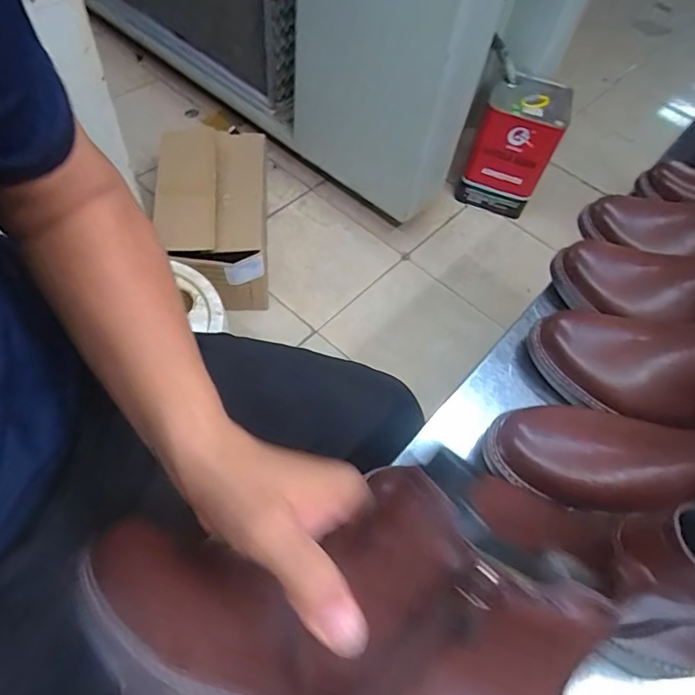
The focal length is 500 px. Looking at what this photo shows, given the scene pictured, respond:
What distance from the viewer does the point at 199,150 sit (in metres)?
1.359

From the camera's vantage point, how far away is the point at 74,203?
0.312 m

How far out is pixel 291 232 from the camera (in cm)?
159.9

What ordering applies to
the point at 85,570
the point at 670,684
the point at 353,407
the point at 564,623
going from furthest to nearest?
the point at 353,407, the point at 670,684, the point at 85,570, the point at 564,623

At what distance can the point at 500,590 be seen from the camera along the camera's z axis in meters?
0.219

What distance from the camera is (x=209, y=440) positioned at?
27.6cm

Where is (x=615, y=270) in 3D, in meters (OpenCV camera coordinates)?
(0.274, -0.079, 0.514)

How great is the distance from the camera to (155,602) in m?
0.252

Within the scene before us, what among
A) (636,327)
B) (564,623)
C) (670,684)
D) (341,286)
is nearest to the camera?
(564,623)

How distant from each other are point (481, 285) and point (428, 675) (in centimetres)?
139.6

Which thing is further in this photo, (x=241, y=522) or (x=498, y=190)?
(x=498, y=190)

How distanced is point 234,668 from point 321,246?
1.379 m

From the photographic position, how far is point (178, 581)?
255 millimetres

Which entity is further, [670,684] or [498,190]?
[498,190]

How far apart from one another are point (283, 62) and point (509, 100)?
0.702 meters

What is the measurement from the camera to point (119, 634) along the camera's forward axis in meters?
0.251

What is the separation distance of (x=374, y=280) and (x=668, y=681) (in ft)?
3.867

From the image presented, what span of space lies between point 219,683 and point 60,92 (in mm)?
335

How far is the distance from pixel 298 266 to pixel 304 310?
7.39 inches

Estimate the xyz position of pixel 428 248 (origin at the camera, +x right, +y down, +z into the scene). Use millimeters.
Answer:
(258, -316, 1607)

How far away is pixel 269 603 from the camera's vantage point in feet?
0.789

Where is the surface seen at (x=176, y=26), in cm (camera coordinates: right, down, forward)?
(-57.8, -108.6, 169.7)
